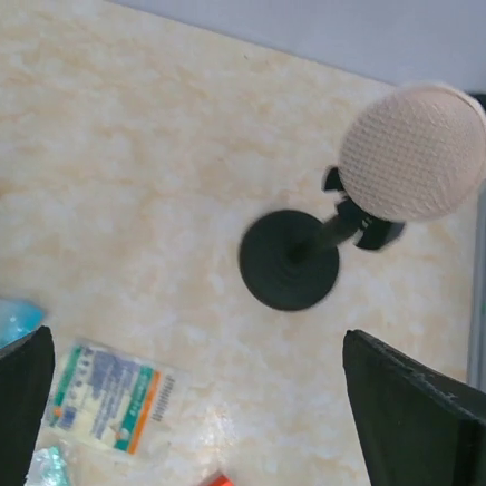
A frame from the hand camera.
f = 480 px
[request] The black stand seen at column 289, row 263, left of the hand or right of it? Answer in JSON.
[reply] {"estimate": "right"}
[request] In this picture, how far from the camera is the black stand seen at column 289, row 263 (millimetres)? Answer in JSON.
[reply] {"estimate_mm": 505}
